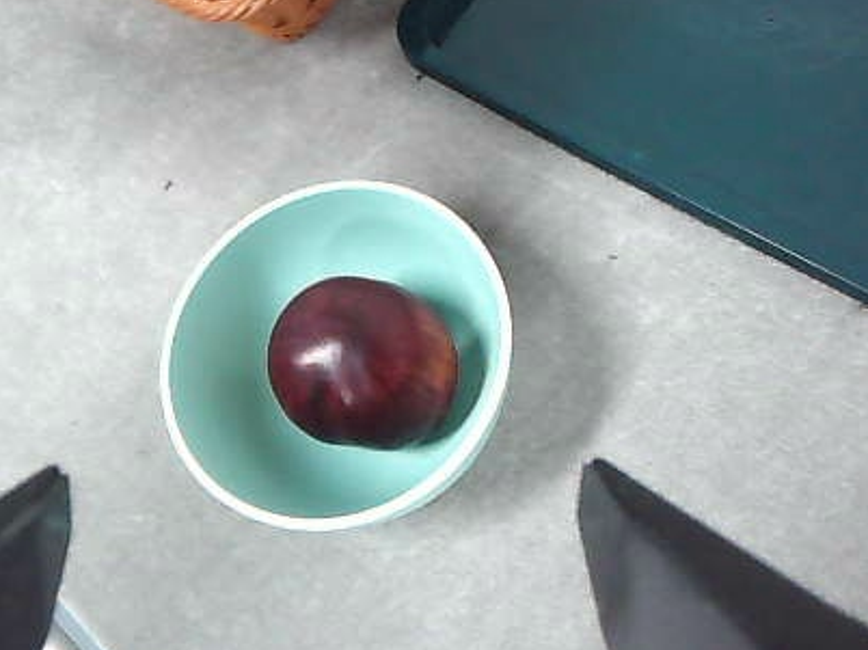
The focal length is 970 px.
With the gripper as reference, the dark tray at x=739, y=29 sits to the right.
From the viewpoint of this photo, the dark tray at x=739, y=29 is 37 centimeters away.
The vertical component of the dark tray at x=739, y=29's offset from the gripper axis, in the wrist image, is 2 centimeters up.
